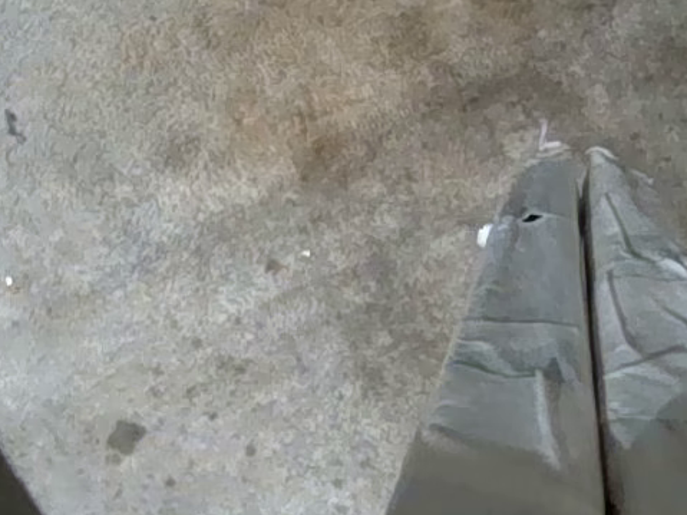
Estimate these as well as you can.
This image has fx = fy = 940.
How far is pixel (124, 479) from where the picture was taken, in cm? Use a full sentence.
Pixel (124, 479) appears at a camera distance of 58.2cm.
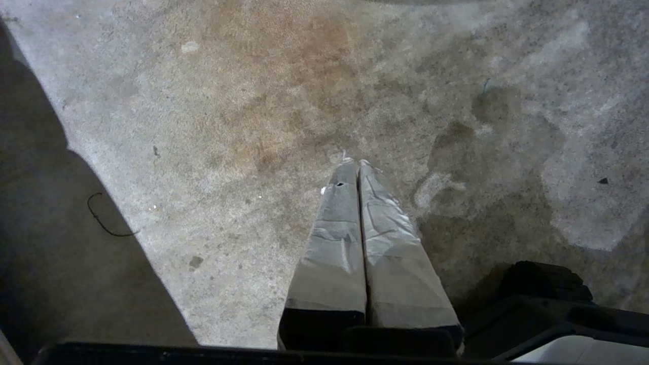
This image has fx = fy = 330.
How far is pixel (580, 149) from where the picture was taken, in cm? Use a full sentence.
Pixel (580, 149) appears at a camera distance of 51.5cm.
